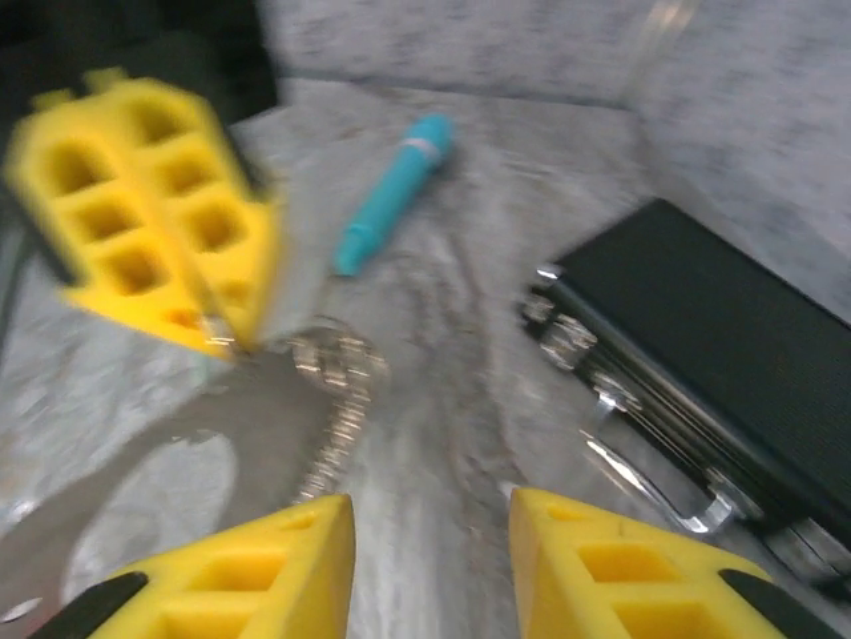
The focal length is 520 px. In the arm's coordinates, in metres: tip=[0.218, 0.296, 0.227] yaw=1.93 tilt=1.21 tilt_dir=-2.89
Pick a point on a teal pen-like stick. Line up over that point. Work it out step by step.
Teal pen-like stick: at (392, 193)
Spot straight below the gripper: below the image
Gap right in the image ≈ 0.015 m
Gap up in the image ≈ 0.355 m
Image right, in the arm's axes = (cos(yaw), sin(yaw)) = (cos(1.93), sin(1.93)) = (-0.352, 0.936)
Image up, in the arm's axes = (-sin(yaw), cos(yaw)) = (-0.936, -0.352)
Move = gap right · image right + gap up · image up = 0.015 · (-0.352, 0.936) + 0.355 · (-0.936, -0.352) = (-0.338, -0.111) m
Goal = tip + move = (0.218, 0.296) + (-0.338, -0.111) = (-0.120, 0.185) m
Distance to move = √((-0.338)² + (-0.111)²) = 0.356 m
Lined up before moving (within 0.02 m)? 0.356 ≥ 0.02, so no
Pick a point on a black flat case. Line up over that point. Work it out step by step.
Black flat case: at (718, 346)
Spot straight below the gripper: below the image
Gap right in the image ≈ 0.250 m
Gap up in the image ≈ 0.198 m
Image right, in the arm's axes = (cos(yaw), sin(yaw)) = (cos(1.93), sin(1.93)) = (-0.352, 0.936)
Image up, in the arm's axes = (-sin(yaw), cos(yaw)) = (-0.936, -0.352)
Move = gap right · image right + gap up · image up = 0.250 · (-0.352, 0.936) + 0.198 · (-0.936, -0.352) = (-0.273, 0.164) m
Goal = tip + move = (0.218, 0.296) + (-0.273, 0.164) = (-0.055, 0.460) m
Distance to move = √((-0.273)² + 0.164²) = 0.318 m
Lined up before moving (within 0.02 m)? 0.318 ≥ 0.02, so no
